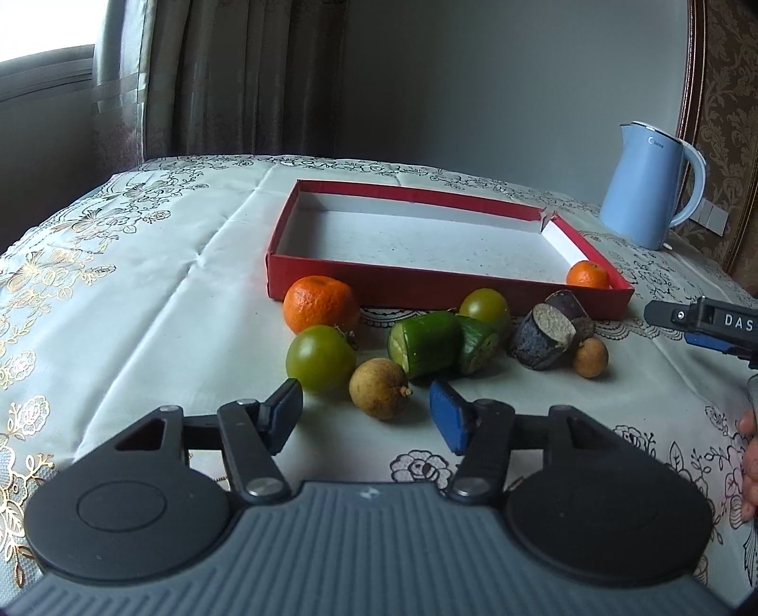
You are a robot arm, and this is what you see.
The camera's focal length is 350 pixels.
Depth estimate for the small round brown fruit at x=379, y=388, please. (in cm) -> 14.8
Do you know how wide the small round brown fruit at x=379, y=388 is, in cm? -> 2.3
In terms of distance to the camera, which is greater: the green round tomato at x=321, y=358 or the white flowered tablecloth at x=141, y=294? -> white flowered tablecloth
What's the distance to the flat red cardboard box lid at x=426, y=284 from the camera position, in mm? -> 233
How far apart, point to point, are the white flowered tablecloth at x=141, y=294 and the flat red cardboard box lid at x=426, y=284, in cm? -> 20.4
